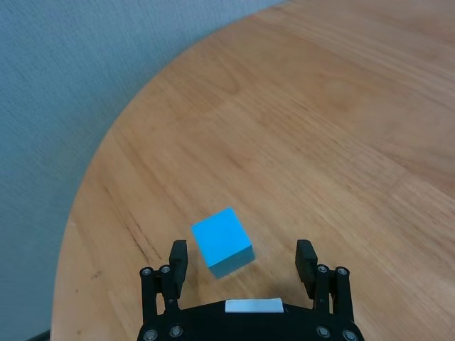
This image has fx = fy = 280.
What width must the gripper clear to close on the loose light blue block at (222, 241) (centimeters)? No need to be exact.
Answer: 3 cm
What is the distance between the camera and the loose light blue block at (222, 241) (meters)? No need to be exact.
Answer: 0.17 m
